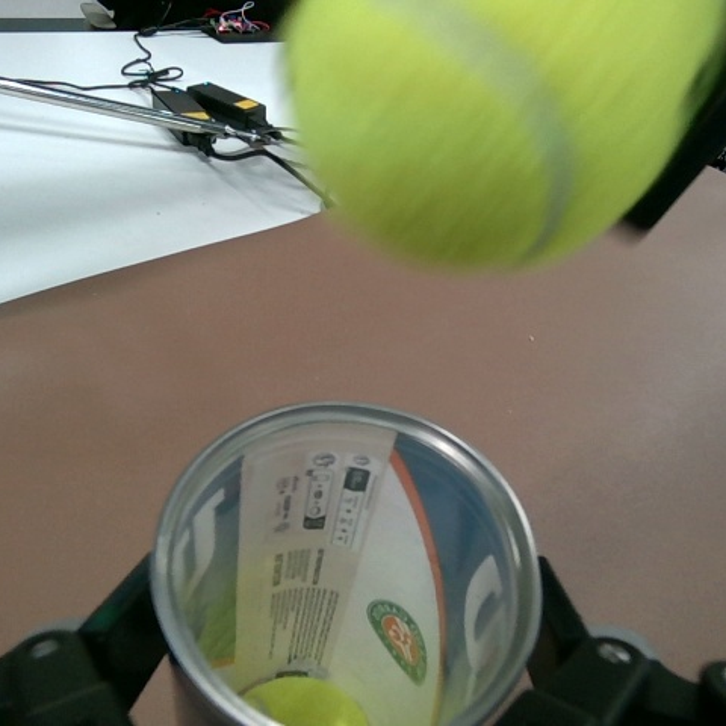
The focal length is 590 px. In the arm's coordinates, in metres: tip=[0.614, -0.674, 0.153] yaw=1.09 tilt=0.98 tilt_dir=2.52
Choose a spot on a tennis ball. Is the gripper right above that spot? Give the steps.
Tennis ball: pixel (480, 132)
Where the gripper would land: (320, 692)
Gap right in the image ≈ 0.009 m
Gap up in the image ≈ 0.037 m
Image right, in the arm's axes = (cos(yaw), sin(yaw)) = (cos(1.09), sin(1.09)) = (0.462, 0.887)
Image up, in the arm's axes = (-sin(yaw), cos(yaw)) = (-0.887, 0.462)
Move = gap right × image right + gap up × image up = 0.009 × (0.462, 0.887) + 0.037 × (-0.887, 0.462) = (-0.029, 0.025) m
Goal = tip + move = (0.614, -0.674) + (-0.029, 0.025) = (0.585, -0.649) m
Distance to move = √((-0.029)² + 0.025²) = 0.038 m
Lined up (within 0.02 m)? 0.038 ≥ 0.02, so no
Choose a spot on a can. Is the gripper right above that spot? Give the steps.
Can: pixel (345, 552)
Where the gripper would land: (320, 692)
Gap right in the image ≈ -0.002 m
Gap up in the image ≈ 0.014 m
Image right, in the arm's axes = (cos(yaw), sin(yaw)) = (cos(1.09), sin(1.09)) = (0.462, 0.887)
Image up, in the arm's axes = (-sin(yaw), cos(yaw)) = (-0.887, 0.462)
Move = gap right × image right + gap up × image up = -0.002 × (0.462, 0.887) + 0.014 × (-0.887, 0.462) = (-0.013, 0.005) m
Goal = tip + move = (0.614, -0.674) + (-0.013, 0.005) = (0.601, -0.669) m
Distance to move = √((-0.013)² + 0.005²) = 0.014 m
Lined up (within 0.02 m)? 0.014 < 0.02, so yes
